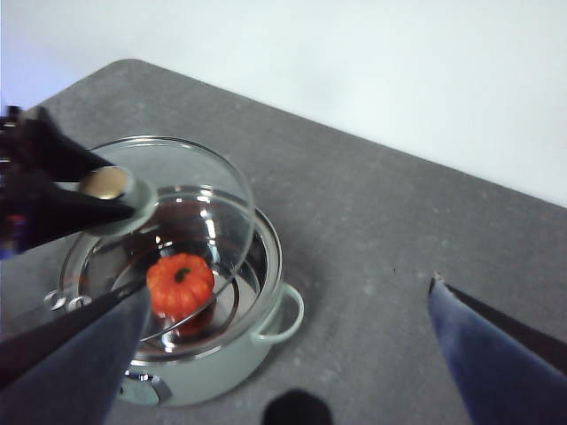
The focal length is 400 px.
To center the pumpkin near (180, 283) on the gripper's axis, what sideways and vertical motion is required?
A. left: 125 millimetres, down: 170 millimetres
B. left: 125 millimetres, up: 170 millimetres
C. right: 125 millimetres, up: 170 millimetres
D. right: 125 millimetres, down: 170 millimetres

A

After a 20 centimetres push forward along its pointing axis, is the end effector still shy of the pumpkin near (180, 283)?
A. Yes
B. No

A

